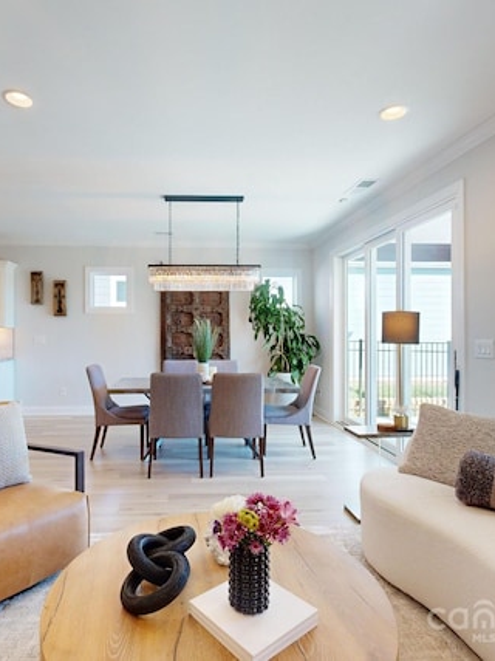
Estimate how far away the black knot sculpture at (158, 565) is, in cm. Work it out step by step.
Endpoints: (159, 531), (159, 611)
Physical span ≈ 25.5 cm
Span in the image = 611 − 531 = 80 px
Focal length ≈ 400 px
Depth = focal length × physical span / span in the image = 400 × 25.5 / 80 = 127.5 cm
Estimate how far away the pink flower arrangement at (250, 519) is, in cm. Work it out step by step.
Endpoints: (215, 540), (295, 507)
Physical span ≈ 24.9 cm
Span in the image = √((295 − 215)² + (540 − 507)²) = 87 px
Depth = focal length × physical span / span in the image = 400 × 24.9 / 87 = 114.5 cm
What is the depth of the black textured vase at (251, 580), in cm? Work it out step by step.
Endpoints: (247, 547), (245, 615)
Physical span ≈ 19.7 cm
Span in the image = √((247 − 245)² + (615 − 547)²) = 68 px
Depth = focal length × physical span / span in the image = 400 × 19.7 / 68 = 115.9 cm
